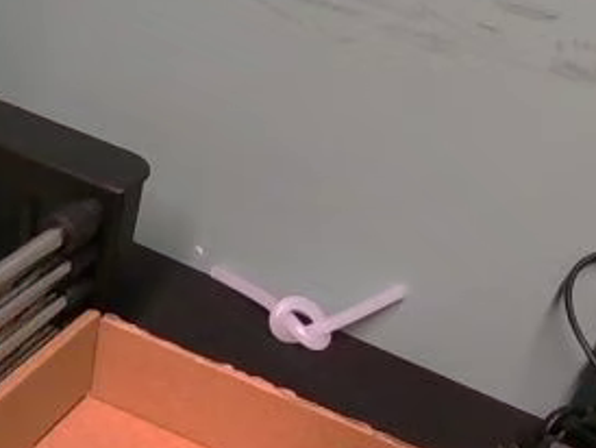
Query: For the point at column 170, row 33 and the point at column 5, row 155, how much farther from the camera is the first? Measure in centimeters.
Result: About 7.4 cm further away.
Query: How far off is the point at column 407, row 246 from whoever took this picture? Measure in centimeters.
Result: Approximately 39.6 cm.
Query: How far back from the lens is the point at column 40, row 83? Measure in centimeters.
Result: The point at column 40, row 83 sits about 45.2 cm away.
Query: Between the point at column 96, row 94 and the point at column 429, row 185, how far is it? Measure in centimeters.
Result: It's about 17.4 cm.
